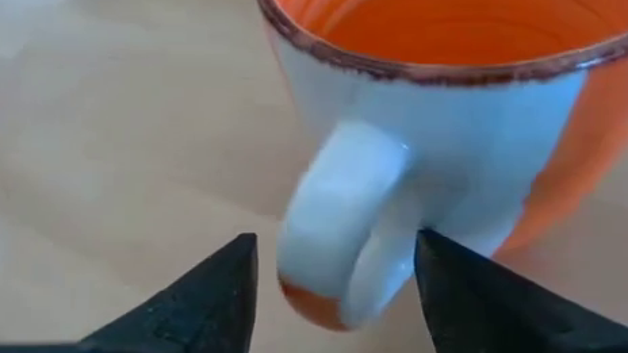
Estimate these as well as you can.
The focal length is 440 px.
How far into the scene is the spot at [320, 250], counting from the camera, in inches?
3.2 in
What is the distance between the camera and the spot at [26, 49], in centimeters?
30.4 cm
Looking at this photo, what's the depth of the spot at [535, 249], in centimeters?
15.7 cm
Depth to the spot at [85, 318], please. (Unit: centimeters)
17.7 cm
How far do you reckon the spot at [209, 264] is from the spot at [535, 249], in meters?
0.122 m
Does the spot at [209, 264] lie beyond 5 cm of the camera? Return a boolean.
True
